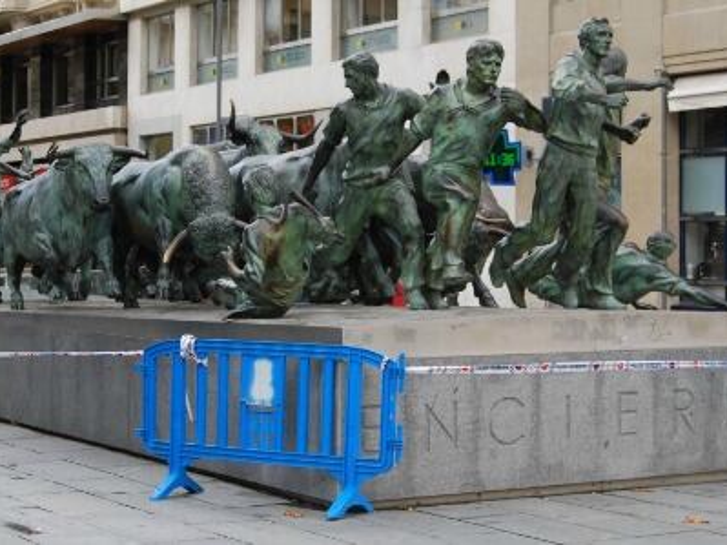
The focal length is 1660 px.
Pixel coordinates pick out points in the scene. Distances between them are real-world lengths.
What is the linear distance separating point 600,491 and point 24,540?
403cm

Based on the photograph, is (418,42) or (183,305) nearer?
(183,305)

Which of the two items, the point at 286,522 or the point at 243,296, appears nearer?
the point at 286,522

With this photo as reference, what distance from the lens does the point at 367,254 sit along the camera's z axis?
14086 mm

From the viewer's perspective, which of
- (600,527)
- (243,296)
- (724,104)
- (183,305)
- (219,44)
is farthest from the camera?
(219,44)

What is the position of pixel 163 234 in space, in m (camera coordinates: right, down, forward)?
(-1.84, -0.35, 15.18)

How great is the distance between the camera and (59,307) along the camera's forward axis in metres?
16.0

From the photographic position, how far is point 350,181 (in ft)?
41.3

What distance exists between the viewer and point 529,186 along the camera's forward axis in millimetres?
32148

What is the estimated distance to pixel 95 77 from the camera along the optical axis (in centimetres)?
4843

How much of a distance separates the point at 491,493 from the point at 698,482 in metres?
1.90

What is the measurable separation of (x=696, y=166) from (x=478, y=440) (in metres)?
19.9

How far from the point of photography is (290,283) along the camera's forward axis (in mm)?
11365

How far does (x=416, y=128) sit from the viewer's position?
1227cm

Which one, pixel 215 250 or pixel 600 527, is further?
pixel 215 250

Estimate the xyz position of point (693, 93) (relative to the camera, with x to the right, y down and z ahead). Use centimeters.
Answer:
(564, -306, 2855)

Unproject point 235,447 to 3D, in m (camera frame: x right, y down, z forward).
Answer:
(-0.80, 1.10, 10.41)

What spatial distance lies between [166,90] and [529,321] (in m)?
34.6

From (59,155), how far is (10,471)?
4.44 meters

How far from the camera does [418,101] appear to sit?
1230 centimetres

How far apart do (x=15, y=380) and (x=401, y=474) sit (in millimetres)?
6120

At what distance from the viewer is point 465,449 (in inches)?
408

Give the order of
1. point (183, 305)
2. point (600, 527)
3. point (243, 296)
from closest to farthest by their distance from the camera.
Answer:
point (600, 527), point (243, 296), point (183, 305)
